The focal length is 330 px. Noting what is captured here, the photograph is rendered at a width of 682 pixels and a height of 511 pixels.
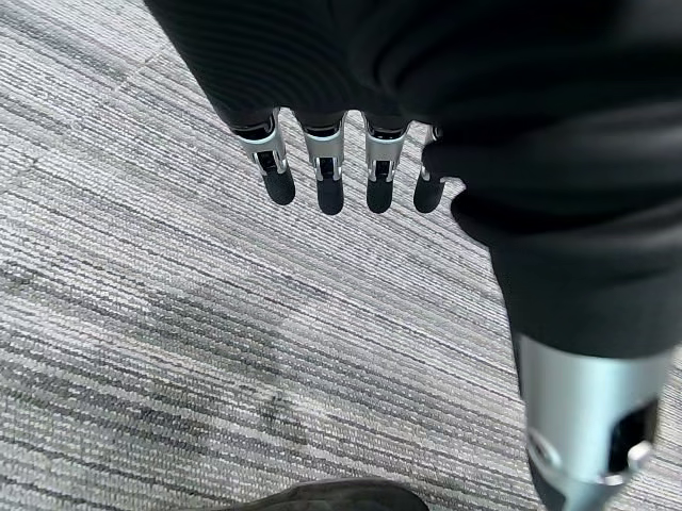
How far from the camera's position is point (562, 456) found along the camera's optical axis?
0.073 meters

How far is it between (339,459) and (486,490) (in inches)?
5.32

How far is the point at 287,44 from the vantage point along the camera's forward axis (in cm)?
6.7

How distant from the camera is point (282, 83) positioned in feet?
0.258

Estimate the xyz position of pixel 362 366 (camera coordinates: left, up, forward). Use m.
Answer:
(-0.012, -0.075, 0.273)

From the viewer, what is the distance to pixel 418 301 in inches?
12.93

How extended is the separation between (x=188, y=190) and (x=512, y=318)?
0.272 meters

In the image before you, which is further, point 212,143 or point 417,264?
point 417,264

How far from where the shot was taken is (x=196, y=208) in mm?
269

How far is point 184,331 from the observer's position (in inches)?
8.92

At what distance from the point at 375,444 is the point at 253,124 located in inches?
9.14

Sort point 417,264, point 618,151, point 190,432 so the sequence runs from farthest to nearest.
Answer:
point 417,264
point 190,432
point 618,151

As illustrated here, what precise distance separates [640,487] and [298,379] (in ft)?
1.320

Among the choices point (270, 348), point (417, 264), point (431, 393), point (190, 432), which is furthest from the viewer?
point (417, 264)

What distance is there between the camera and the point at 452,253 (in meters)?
0.382

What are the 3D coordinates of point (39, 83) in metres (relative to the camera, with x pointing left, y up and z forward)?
(0.241, 0.149, 0.258)

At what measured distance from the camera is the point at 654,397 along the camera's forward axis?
0.063 m

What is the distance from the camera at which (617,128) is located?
1.73 inches

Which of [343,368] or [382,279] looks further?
[382,279]

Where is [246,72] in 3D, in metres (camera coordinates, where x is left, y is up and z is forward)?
(0.023, 0.046, 0.077)

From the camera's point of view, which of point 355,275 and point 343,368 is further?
point 355,275

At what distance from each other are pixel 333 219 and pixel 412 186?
0.433 feet
